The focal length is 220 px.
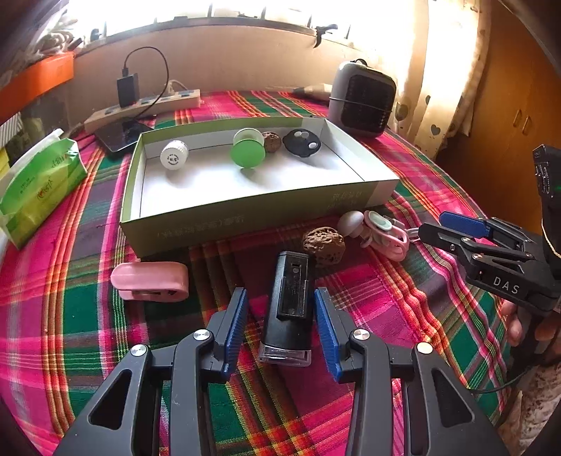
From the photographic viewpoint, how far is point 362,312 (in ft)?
0.43

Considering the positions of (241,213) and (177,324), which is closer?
(177,324)

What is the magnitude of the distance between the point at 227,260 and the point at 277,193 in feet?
0.18

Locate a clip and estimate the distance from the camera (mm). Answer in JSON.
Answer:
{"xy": [150, 281], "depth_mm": 101}

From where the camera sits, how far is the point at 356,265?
15.7 centimetres

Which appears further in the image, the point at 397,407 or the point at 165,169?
the point at 165,169

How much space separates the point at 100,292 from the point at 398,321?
0.21 m

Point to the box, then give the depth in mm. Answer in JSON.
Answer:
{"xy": [245, 218], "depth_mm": 143}

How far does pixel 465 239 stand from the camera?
0.12m

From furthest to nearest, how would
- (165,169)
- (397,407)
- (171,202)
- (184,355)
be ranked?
1. (165,169)
2. (171,202)
3. (397,407)
4. (184,355)

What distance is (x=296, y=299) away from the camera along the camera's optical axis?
4.45 inches

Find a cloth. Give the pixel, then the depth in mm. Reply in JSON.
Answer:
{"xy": [414, 309], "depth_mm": 136}

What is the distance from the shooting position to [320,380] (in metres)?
0.10

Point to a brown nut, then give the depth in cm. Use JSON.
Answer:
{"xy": [272, 141], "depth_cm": 22.2}

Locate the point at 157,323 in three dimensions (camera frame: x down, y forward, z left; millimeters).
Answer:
(50, 106, 73)

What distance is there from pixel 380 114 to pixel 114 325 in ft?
1.44

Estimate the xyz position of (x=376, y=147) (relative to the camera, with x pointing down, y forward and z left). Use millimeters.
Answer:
(-156, 324, -165)

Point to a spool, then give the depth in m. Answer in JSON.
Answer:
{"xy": [247, 153], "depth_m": 0.197}

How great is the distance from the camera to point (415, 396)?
4.6 cm

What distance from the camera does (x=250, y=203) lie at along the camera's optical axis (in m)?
0.14

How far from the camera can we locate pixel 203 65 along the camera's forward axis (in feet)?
1.27

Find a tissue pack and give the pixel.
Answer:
[42,186]

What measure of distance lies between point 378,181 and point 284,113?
0.912ft
